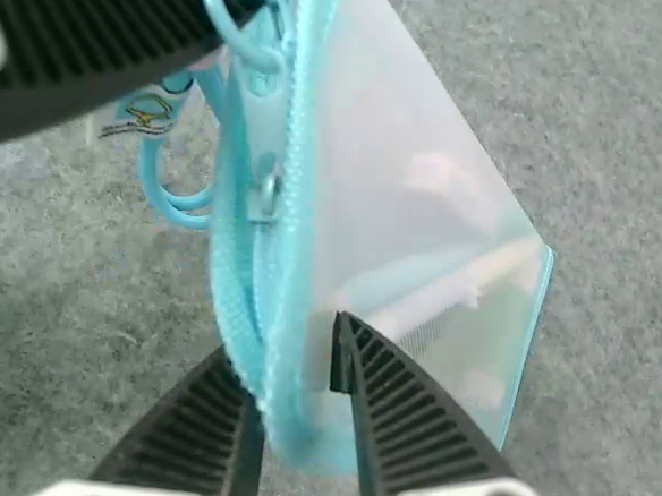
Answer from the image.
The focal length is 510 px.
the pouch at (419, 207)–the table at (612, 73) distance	165 mm.
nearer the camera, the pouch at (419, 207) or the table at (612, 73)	The pouch.
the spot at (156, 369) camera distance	232 mm.
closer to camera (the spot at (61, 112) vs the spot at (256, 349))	The spot at (61, 112).
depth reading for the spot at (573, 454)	257 mm.
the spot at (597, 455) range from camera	259 mm.
